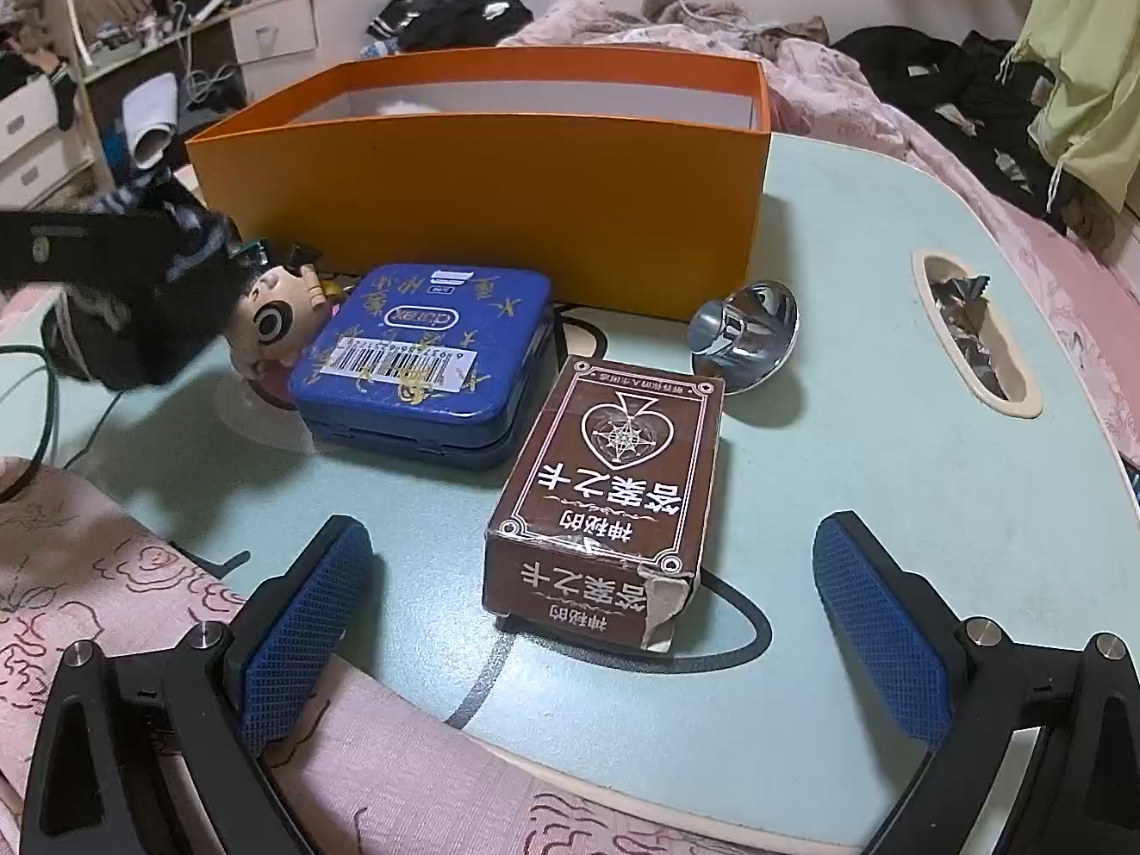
<question>Can you estimate how wide the brown card box at (598,522) actually is?
A: 0.4 inches B: 1.0 inches C: 0.6 inches D: 1.6 inches</question>
<answer>D</answer>
<question>Give me the range from the camera to the dark cloth at (483,17).
A: 27.9 inches B: 43.4 inches</question>
<answer>B</answer>
<question>how far away is the dark cloth at (483,17) from the brown card box at (598,522)
A: 54.5 inches B: 25.8 inches</question>
<answer>A</answer>
